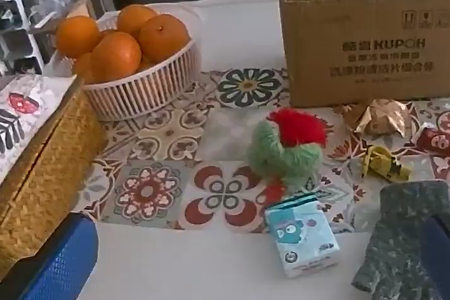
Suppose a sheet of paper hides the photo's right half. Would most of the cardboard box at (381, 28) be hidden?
yes
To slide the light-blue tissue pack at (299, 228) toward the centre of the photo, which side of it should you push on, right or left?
right
